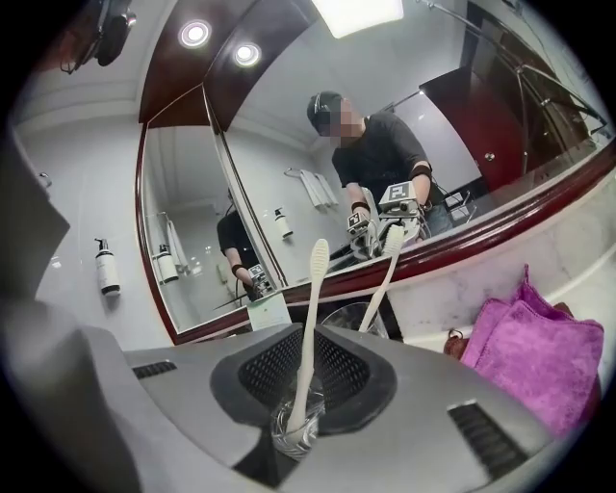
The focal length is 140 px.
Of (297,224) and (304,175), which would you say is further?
(304,175)

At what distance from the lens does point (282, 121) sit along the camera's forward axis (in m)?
1.092

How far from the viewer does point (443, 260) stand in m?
0.126

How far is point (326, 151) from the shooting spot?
5.022 feet

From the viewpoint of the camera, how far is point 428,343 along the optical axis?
142 millimetres

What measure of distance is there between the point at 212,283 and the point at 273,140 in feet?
5.200

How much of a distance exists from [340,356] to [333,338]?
13 mm

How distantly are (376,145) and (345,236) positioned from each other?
0.921 m

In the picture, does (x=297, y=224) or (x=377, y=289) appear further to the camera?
(x=297, y=224)

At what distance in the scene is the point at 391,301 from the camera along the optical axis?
17.7 centimetres

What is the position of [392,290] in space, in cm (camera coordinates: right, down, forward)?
(10.8, 5.2, 17.2)

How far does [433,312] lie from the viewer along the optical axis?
0.471 feet

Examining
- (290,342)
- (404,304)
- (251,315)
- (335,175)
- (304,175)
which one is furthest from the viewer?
(335,175)

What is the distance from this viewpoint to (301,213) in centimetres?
103.9

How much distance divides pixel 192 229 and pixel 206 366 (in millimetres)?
1908

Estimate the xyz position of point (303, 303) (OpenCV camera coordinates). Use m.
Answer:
(-0.011, 0.101, 0.268)

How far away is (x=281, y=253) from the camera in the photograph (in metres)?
0.771
